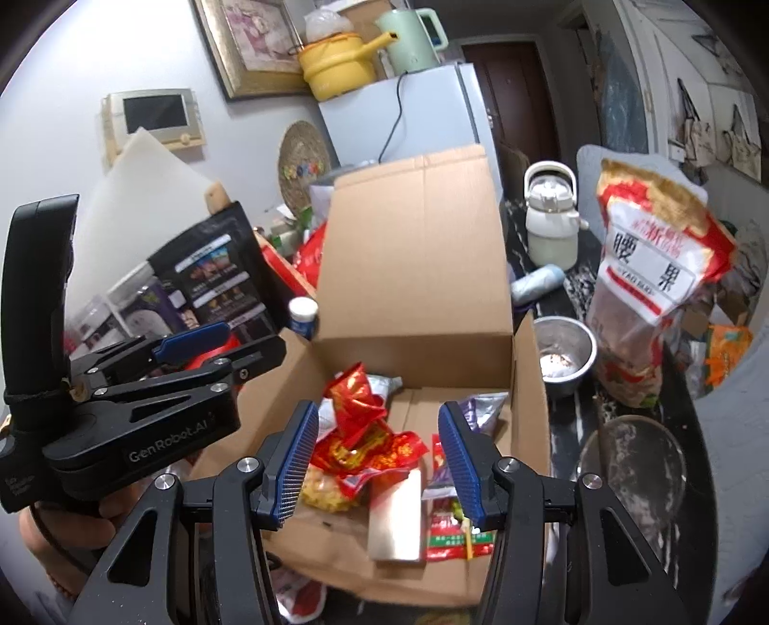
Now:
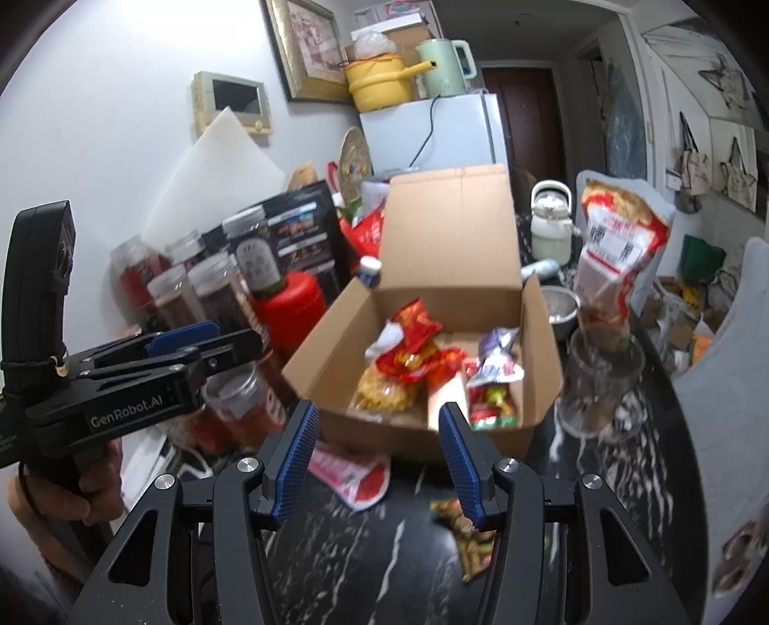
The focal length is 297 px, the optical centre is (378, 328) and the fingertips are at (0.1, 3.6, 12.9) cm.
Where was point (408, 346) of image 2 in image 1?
[344, 438]
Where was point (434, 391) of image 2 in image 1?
[380, 499]
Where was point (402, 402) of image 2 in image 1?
[343, 503]
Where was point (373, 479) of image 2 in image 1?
[309, 595]
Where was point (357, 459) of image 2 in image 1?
[294, 568]
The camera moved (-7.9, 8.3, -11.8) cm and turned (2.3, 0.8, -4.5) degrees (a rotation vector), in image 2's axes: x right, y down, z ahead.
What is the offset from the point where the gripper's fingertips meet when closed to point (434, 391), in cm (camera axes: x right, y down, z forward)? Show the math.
Match in image 1: (380, 499)
Lens distortion: too large to triangulate
Depth: about 33.7 cm
Right of the camera: about 6.6 cm
Down from the camera: about 7.3 cm
From the fingertips = (right, down, depth) - fingertips = (6.6, 7.3, 33.7) - (0.1, 3.6, 12.9) = (6.5, 3.7, 20.8) cm
Between the fingers? no
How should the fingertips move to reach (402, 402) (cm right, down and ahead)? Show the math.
Match in image 1: (343, 503)
Lens distortion: too large to triangulate
Depth: about 35.9 cm
Right of the camera: about 2.9 cm
Down from the camera: about 9.1 cm
From the fingertips = (right, down, depth) - fingertips = (2.9, 9.1, 35.9) - (0.1, 3.6, 12.9) = (2.8, 5.5, 23.0) cm
Between the fingers? no
